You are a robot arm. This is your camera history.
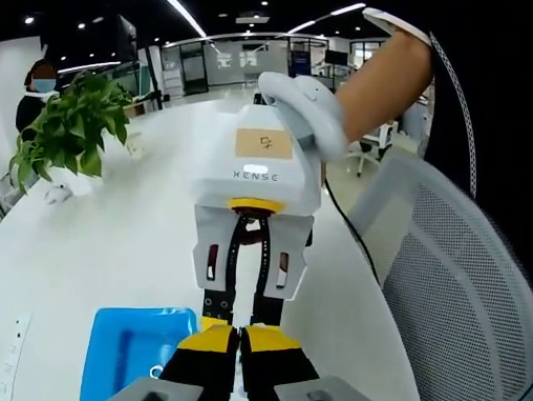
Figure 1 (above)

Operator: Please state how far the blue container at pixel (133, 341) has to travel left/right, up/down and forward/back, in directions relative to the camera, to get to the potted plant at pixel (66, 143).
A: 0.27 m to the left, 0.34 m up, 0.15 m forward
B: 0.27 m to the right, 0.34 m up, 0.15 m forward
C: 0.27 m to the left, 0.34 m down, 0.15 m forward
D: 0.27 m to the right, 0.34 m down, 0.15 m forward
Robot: A
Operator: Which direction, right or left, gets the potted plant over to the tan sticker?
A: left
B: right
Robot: B
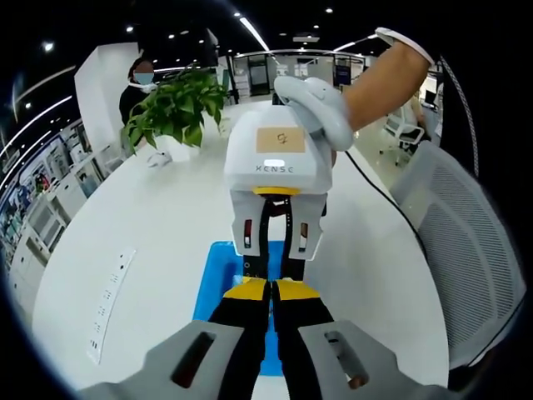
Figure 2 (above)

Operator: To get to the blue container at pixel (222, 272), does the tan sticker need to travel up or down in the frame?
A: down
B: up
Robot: A
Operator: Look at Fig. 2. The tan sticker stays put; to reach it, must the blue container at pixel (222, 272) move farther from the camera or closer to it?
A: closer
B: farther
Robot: A
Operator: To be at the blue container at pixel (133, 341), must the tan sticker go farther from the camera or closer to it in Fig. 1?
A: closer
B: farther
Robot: B
